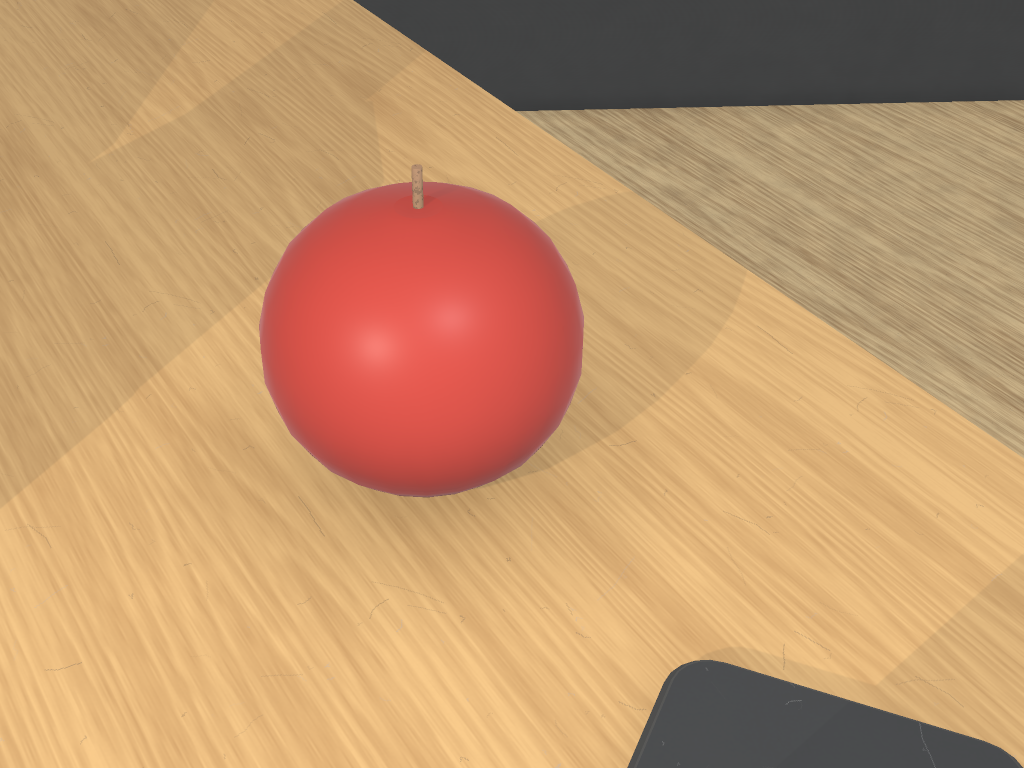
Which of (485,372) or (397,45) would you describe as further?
(397,45)

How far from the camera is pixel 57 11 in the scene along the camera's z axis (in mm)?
615

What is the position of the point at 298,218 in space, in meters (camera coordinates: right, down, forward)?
(-0.072, -0.056, 0.461)

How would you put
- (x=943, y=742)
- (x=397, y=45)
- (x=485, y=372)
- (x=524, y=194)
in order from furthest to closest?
(x=397, y=45) > (x=524, y=194) > (x=485, y=372) > (x=943, y=742)

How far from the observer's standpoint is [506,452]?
317 millimetres

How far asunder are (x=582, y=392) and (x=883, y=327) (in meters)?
1.816

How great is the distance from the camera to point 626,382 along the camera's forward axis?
15.19 inches

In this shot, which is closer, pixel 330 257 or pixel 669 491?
pixel 330 257

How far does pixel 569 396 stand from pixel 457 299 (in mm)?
43

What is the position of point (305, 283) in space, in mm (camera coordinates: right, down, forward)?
(-47, -23, 309)

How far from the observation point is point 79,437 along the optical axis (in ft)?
1.193

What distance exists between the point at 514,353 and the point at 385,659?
0.073 metres

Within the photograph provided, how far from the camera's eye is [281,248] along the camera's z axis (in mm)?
445

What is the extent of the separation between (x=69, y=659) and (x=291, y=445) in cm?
8.5

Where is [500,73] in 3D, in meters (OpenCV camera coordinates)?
(-0.023, -0.613, 2.689)

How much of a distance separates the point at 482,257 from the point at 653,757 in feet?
0.375

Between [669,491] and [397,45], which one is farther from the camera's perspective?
[397,45]

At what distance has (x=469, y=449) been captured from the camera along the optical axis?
12.19 inches

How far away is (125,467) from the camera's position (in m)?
0.354

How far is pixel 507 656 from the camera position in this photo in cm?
30.1

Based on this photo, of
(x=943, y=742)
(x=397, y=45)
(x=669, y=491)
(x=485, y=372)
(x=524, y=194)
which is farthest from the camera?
(x=397, y=45)

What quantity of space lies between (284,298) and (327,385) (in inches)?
0.96

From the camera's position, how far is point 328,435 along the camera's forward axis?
1.023ft
